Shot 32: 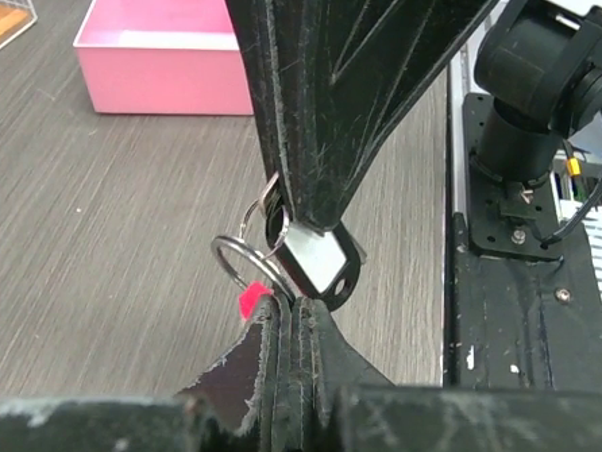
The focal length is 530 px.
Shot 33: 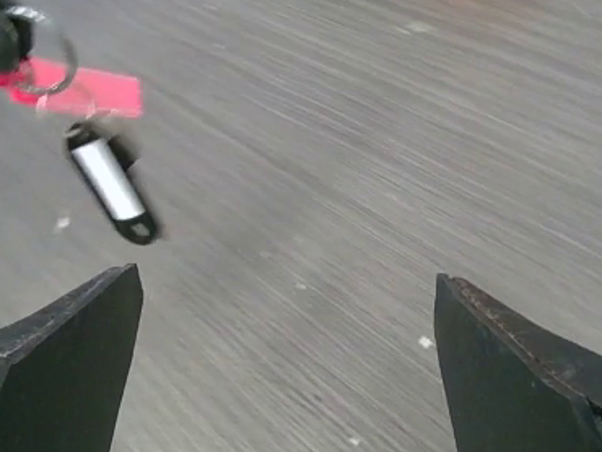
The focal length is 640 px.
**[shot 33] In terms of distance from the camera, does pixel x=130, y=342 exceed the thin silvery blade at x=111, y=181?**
No

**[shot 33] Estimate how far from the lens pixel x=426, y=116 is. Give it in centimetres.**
41.3

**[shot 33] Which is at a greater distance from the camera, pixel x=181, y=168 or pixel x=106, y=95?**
pixel x=181, y=168

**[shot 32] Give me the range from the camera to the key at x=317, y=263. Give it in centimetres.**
14.6

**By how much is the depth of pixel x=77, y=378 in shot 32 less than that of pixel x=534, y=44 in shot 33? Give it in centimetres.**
8.8

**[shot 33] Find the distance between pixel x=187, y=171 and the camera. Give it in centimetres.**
45.0

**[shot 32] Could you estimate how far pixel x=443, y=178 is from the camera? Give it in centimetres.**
45.7

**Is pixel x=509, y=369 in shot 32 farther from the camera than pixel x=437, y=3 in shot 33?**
No

